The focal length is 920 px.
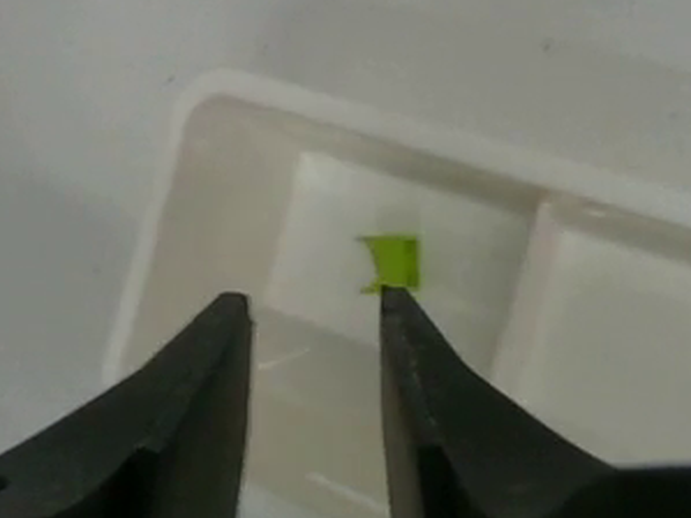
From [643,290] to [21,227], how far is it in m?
0.207

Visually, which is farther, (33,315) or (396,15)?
(33,315)

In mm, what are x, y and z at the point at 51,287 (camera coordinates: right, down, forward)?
(-100, 10, 313)

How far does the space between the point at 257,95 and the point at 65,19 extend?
12.9 cm

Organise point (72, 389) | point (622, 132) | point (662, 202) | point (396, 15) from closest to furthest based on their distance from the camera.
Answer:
point (662, 202), point (622, 132), point (396, 15), point (72, 389)

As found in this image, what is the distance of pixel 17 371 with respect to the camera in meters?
0.320

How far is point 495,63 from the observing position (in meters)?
0.254

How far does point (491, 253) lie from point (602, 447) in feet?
0.192

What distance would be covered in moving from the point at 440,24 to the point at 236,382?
178 mm

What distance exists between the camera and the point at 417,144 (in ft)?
0.653

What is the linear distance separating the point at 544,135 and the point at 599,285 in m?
0.043

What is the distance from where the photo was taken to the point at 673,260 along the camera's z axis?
0.234 metres

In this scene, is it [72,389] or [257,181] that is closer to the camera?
[257,181]

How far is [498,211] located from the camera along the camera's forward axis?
25.1 centimetres

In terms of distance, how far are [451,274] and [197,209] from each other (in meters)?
0.073

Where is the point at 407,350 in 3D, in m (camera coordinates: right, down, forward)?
(0.008, 0.011, 0.115)

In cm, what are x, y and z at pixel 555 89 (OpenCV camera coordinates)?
(5.8, -4.7, 24.8)

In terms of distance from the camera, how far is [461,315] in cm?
25.6

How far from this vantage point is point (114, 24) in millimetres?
301

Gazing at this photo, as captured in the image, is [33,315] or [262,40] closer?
[262,40]

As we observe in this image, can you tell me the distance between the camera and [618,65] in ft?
0.793

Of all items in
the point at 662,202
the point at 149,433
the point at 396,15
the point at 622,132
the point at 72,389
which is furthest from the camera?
the point at 72,389

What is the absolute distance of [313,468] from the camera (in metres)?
0.278
